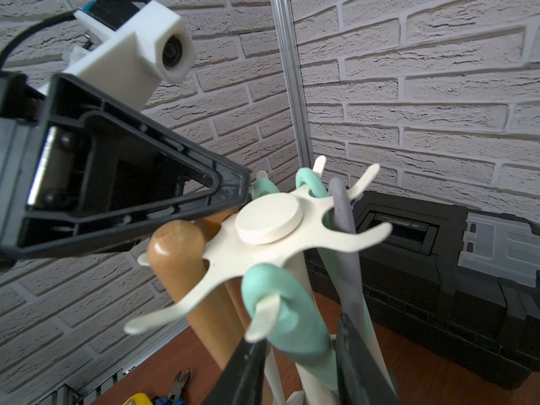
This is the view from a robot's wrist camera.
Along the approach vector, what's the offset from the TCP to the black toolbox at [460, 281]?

Something like 0.164 m.

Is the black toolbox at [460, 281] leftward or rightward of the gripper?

Looks like right.

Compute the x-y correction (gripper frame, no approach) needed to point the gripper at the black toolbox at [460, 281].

The gripper should go 0.210 m to the right and 0.139 m down.

